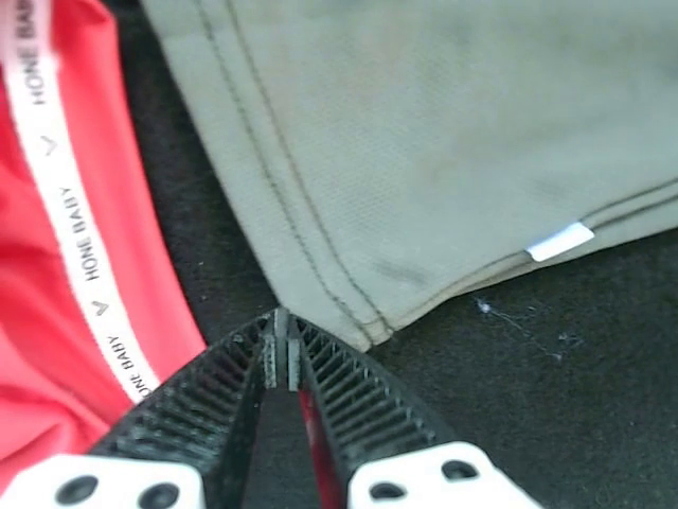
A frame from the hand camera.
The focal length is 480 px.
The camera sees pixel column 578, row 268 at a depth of 5.6 inches.
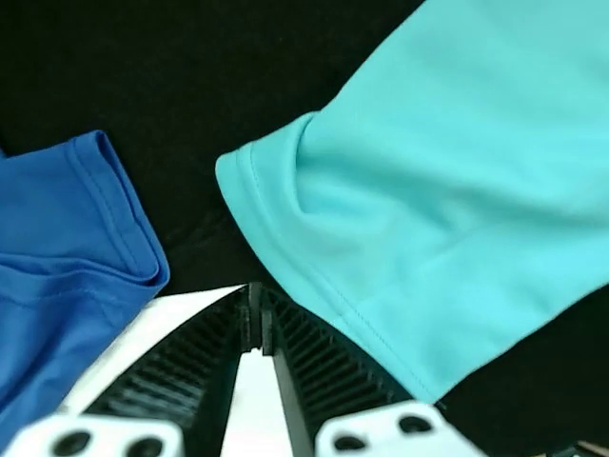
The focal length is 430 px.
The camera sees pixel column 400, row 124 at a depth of 7.4 inches.
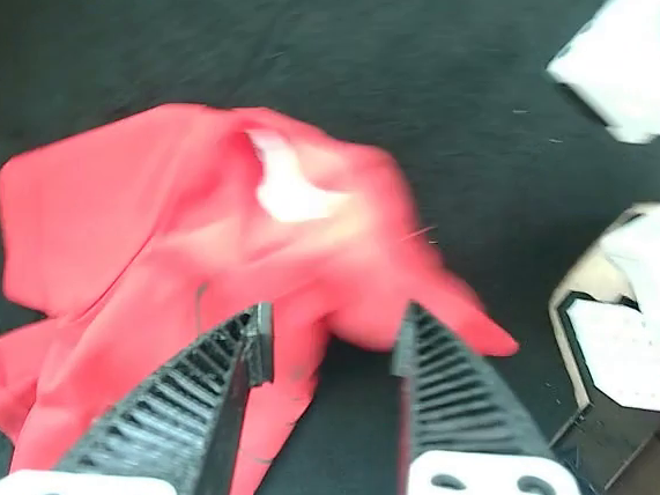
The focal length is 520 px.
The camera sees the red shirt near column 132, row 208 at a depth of 11.5 inches.
